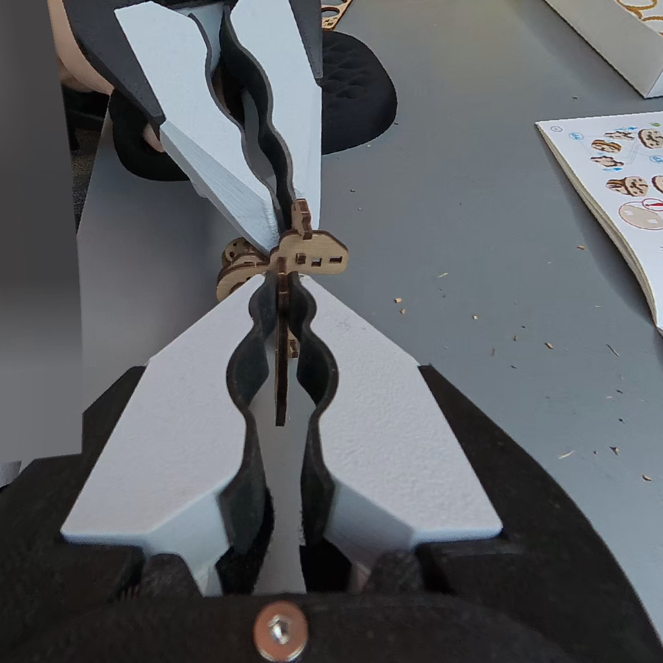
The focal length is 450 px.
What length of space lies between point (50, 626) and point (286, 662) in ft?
0.094

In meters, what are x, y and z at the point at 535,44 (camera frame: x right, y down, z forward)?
(0.148, -0.213, 0.344)

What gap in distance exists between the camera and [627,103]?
301 mm

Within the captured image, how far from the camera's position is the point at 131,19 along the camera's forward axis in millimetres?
142

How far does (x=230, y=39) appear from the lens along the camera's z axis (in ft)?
0.513

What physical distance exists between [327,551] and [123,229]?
0.643 feet

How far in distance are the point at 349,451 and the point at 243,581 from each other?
0.346 ft

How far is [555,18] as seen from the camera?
0.364 m

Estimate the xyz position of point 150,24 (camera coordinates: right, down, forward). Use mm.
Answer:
(-62, -104, 144)

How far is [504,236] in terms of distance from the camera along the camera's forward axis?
0.240 metres

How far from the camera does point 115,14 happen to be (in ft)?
0.460

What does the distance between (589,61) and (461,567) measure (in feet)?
1.251

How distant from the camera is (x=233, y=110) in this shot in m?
0.200

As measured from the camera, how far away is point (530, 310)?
0.216m

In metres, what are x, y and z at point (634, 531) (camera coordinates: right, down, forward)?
(0.101, 0.067, 0.167)

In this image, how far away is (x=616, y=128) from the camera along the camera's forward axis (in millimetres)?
284
